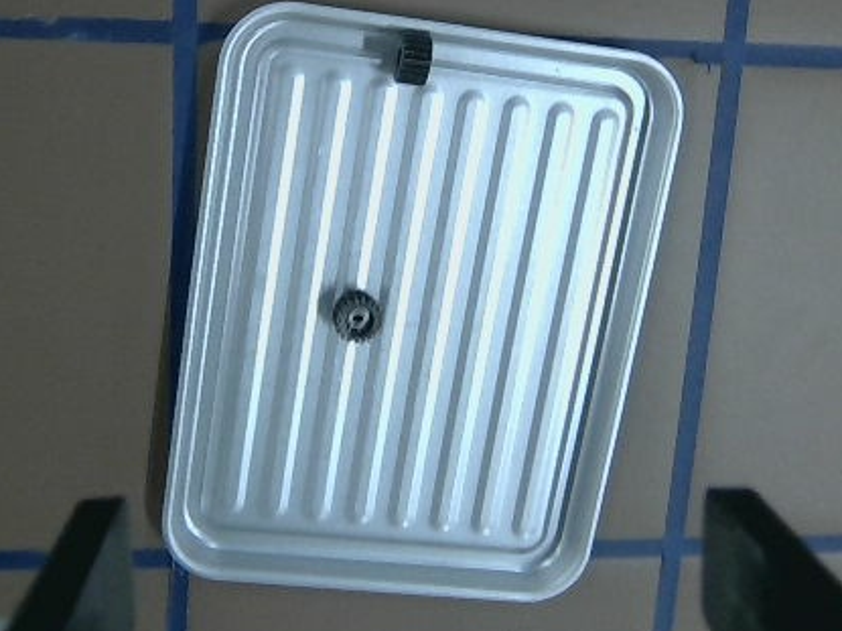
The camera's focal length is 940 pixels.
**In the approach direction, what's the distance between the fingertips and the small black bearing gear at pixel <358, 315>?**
The forward distance from the fingertips along the gripper's pointing direction to the small black bearing gear at pixel <358, 315> is 10.2 inches.

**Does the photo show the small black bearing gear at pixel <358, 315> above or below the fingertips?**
The small black bearing gear at pixel <358, 315> appears above the fingertips in the photo.

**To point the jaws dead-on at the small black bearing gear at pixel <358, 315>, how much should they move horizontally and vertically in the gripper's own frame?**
Aligning the claw with the small black bearing gear at pixel <358, 315> in the gripper's frame takes 0.3 inches left and 1.2 inches down.

